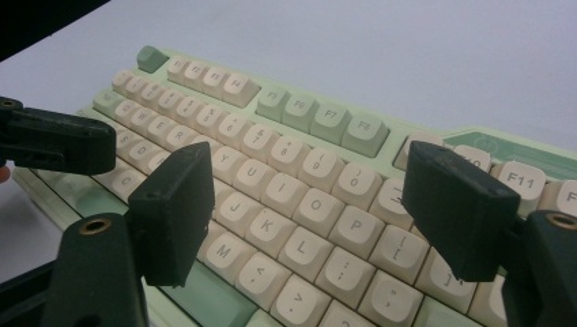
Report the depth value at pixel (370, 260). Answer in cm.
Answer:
Approximately 11.6 cm.
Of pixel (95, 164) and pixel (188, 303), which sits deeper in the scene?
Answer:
Pixel (95, 164).
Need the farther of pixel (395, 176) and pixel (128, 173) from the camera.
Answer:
Pixel (128, 173).
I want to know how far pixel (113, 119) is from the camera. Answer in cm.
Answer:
Approximately 20.2 cm.
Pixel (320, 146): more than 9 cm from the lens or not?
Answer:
Yes.
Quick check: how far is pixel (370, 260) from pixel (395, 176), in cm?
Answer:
Approximately 4.2 cm.
